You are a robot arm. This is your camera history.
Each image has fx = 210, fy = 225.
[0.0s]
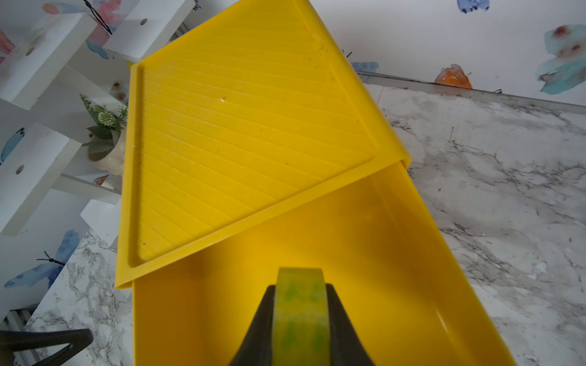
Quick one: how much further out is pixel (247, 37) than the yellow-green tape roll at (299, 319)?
about 10.4 centimeters

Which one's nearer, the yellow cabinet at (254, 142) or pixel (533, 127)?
the yellow cabinet at (254, 142)

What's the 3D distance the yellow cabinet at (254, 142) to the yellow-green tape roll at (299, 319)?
about 9.8 centimeters

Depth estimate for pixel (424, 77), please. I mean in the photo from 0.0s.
about 37.6 centimeters

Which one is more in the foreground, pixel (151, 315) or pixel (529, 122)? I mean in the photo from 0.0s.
pixel (151, 315)

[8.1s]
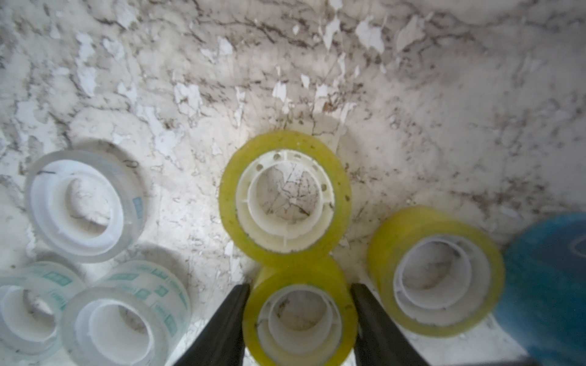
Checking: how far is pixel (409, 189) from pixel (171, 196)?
about 10.5 centimeters

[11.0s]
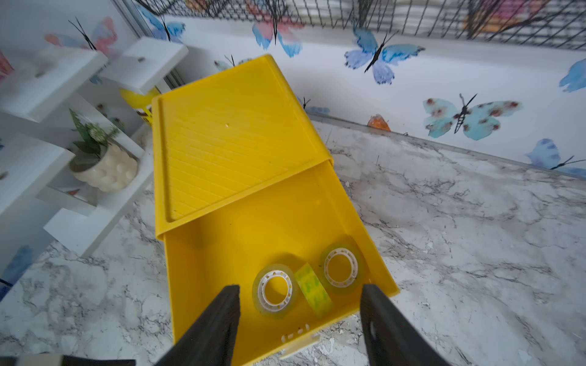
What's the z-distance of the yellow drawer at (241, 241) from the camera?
about 25.0 centimeters

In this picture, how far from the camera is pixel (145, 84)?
about 42.3 centimeters

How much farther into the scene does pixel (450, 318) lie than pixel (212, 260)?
about 7.2 centimeters

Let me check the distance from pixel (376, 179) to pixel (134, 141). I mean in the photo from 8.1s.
about 10.5 centimeters

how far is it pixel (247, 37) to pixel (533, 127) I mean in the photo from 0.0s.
about 40.0 centimeters

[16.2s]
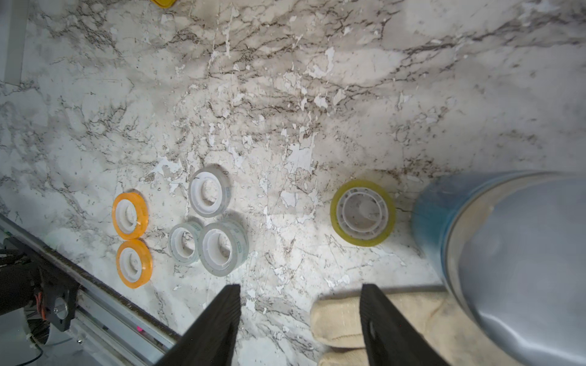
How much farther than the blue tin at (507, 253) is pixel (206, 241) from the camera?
about 12.6 centimeters

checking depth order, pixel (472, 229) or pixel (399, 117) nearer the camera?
pixel (472, 229)

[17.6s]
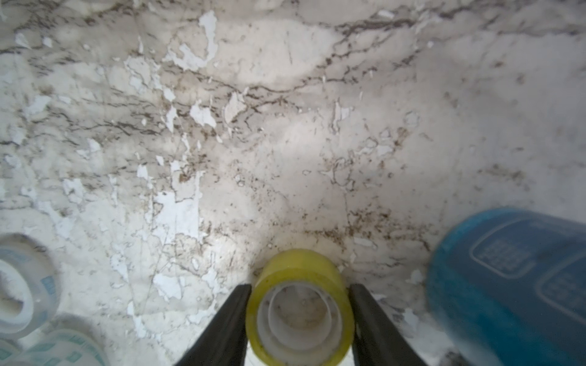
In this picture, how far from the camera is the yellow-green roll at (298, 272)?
about 8.1 centimeters

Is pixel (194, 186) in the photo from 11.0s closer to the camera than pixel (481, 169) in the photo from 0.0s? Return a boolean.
true

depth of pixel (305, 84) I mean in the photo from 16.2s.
about 17.6 centimeters

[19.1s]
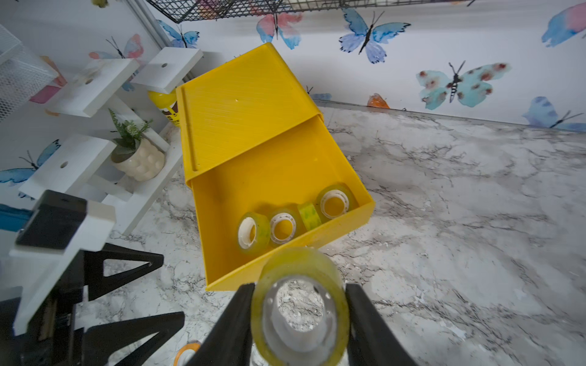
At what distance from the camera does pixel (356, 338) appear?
about 8.0 centimeters

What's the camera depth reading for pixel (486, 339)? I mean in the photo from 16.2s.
about 13.1 centimeters

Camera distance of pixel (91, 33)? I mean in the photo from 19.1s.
about 51.5 centimeters

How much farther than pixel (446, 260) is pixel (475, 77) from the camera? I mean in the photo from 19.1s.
about 7.2 centimeters

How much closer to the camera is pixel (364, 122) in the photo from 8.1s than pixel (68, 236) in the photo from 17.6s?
2.1 centimeters

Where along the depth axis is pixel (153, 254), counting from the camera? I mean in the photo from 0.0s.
about 12.7 centimeters

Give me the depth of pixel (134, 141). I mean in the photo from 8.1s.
about 8.9 centimeters

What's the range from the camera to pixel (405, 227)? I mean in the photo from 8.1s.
about 7.9 centimeters

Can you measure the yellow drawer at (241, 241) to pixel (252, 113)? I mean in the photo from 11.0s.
about 14.6 centimeters

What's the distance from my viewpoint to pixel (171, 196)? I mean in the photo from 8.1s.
about 9.2 centimeters

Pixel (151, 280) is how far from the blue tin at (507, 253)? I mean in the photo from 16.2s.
about 31.8 centimeters

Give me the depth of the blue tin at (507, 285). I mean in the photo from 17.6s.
about 6.6 centimeters

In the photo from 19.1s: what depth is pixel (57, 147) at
about 49.7 centimeters

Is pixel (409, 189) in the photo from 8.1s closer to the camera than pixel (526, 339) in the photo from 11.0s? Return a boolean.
true

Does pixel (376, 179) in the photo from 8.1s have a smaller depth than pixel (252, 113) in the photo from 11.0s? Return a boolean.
true

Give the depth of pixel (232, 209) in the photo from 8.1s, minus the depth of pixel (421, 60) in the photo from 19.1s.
-35.6 centimeters

